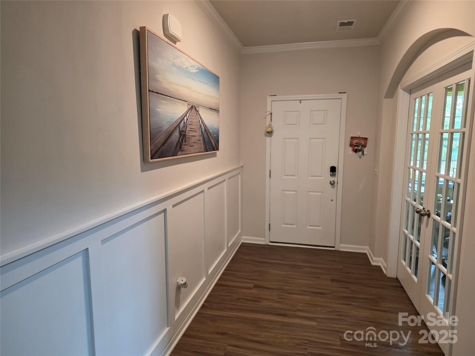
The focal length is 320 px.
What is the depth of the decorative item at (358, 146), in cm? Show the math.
Endpoints: (359, 136), (359, 157)
Physical size: about 27.8 cm
Size in pixels = 157 - 136 = 21 px
Depth = focal length * physical size / size in pixels = 320 * 27.8 / 21 = 423.6 cm
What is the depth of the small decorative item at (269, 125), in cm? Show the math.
Endpoints: (271, 111), (268, 134)
Physical size: about 31.2 cm
Size in pixels = sqrt((271 - 268)^2 + (134 - 111)^2) = 23 px
Depth = focal length * physical size / size in pixels = 320 * 31.2 / 23 = 434.1 cm
